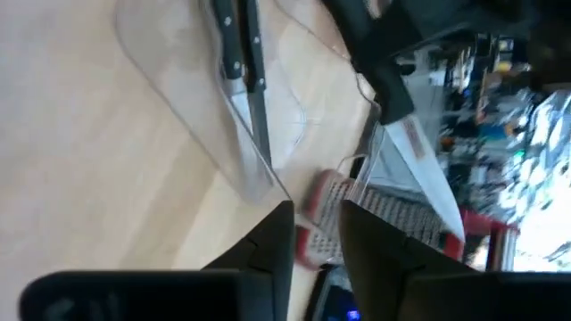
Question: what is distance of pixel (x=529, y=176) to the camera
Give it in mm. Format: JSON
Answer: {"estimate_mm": 2944}

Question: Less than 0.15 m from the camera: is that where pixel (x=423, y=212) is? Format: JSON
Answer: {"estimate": false}

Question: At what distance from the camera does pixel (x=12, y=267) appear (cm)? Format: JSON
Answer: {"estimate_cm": 16.6}

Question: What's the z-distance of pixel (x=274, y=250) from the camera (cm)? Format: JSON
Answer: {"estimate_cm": 6.6}

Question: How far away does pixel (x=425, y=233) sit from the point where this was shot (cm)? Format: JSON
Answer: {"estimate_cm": 35.6}

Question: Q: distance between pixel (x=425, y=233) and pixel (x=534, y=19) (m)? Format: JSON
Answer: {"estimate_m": 0.264}

